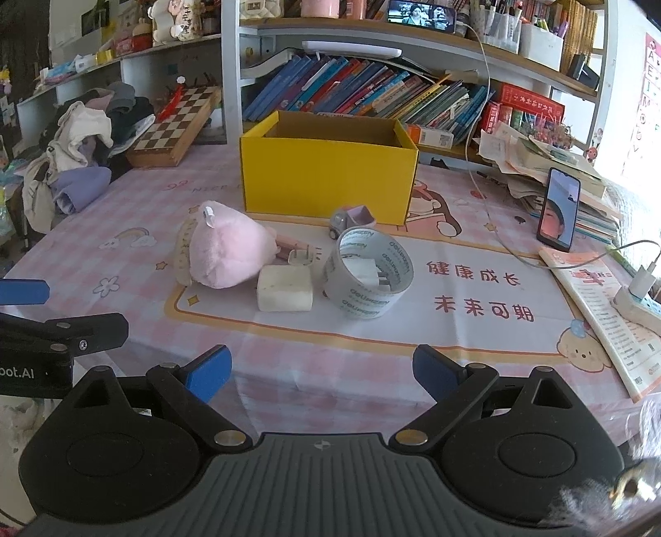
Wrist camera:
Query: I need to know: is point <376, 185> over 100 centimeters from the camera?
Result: no
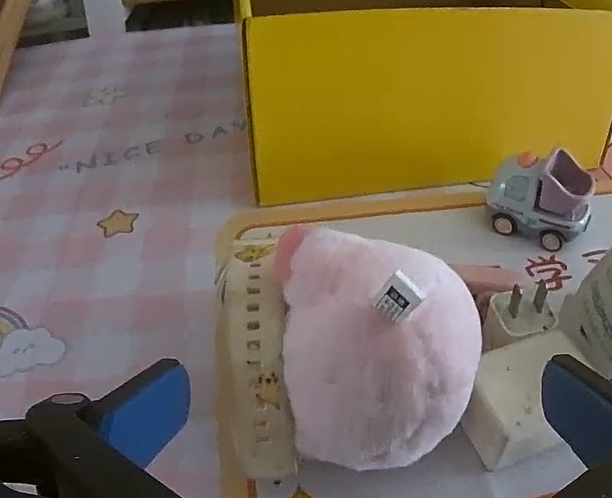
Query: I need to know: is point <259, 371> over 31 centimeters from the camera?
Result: no
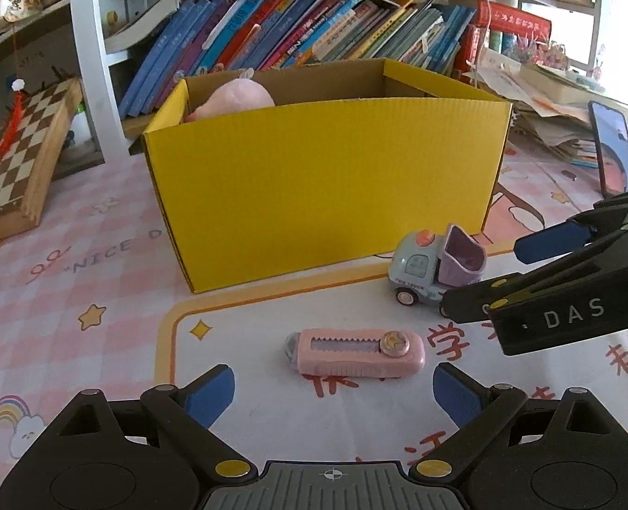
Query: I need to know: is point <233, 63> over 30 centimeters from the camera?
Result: yes
